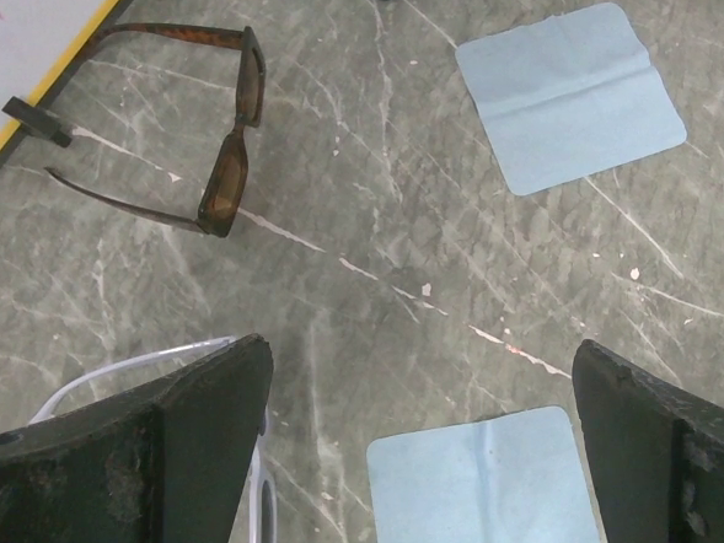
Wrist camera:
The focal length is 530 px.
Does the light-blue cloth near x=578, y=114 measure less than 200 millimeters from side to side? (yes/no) yes
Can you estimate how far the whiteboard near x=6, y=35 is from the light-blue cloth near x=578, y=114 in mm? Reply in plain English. Measured in 3D, the distance from the light-blue cloth near x=578, y=114 to the whiteboard near x=6, y=35 is 397 millimeters.
